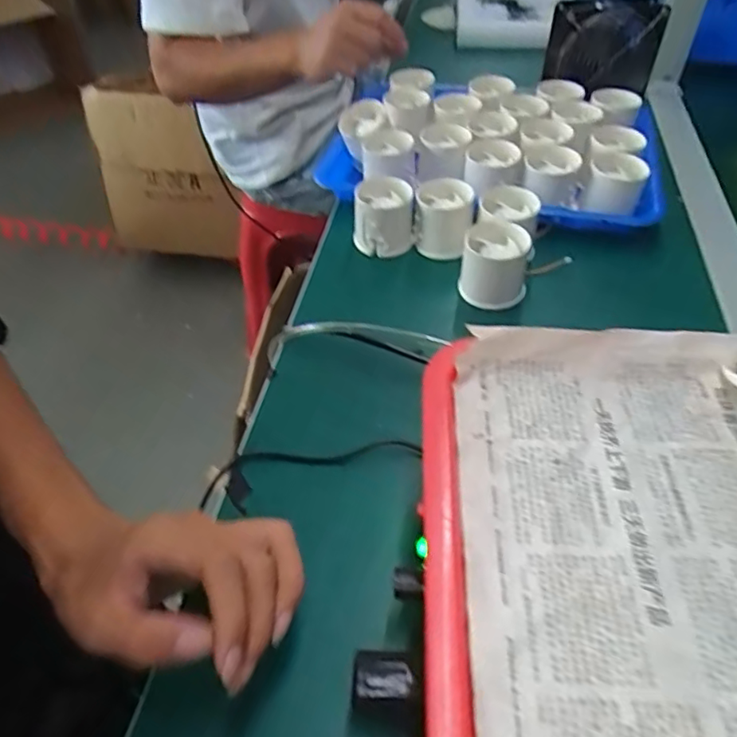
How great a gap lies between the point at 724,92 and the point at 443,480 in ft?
3.072

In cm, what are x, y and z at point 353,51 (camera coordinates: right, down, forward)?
(-1.7, -36.7, 66.9)

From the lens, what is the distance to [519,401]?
0.310 m

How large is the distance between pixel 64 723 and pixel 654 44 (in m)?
0.855

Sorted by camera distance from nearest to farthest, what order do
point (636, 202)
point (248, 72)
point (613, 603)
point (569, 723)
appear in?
point (569, 723), point (613, 603), point (636, 202), point (248, 72)

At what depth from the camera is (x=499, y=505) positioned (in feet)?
0.880

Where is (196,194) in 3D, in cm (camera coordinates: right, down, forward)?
(-45.0, -45.5, 151.4)

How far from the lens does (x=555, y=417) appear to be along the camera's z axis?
0.988 ft

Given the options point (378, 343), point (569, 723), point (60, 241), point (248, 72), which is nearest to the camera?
point (569, 723)

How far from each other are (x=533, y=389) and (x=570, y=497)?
6.7 centimetres

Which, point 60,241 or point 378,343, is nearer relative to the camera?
point 378,343

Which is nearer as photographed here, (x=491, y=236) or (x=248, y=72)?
(x=491, y=236)

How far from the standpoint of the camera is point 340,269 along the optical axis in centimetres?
62.7

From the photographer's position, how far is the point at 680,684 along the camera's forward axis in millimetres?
215

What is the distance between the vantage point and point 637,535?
0.840 ft

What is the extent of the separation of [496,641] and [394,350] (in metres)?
0.244

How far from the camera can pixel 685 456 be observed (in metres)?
0.281

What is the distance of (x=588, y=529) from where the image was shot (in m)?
0.259

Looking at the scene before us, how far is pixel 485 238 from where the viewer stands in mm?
487

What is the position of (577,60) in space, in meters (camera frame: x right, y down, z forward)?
(0.260, -0.383, 0.721)

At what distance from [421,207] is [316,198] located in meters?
0.597

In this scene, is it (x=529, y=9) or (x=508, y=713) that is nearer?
(x=508, y=713)

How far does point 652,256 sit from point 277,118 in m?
0.704
